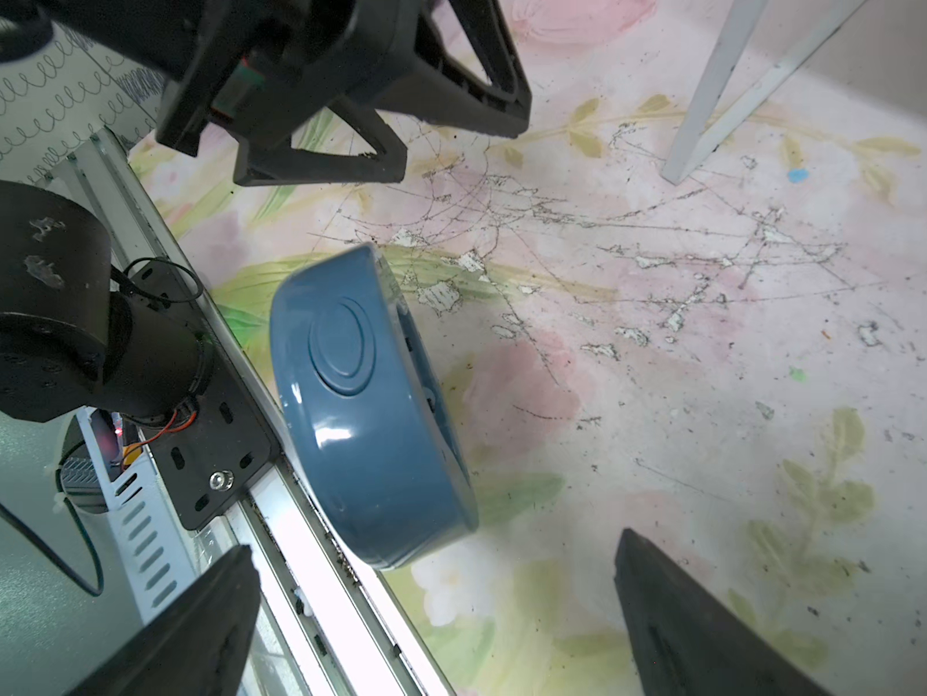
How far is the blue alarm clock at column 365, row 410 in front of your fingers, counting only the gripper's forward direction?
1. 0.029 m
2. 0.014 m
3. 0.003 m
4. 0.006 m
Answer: 1
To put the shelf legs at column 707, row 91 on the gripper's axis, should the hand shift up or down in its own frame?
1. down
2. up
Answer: 2
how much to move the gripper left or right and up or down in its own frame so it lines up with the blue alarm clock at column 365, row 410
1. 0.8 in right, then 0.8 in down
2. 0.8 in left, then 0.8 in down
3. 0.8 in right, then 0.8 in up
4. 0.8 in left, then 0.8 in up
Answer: 4
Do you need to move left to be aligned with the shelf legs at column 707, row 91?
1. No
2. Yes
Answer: 1
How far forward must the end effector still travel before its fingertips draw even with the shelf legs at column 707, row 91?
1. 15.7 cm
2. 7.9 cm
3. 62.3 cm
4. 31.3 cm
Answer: 1
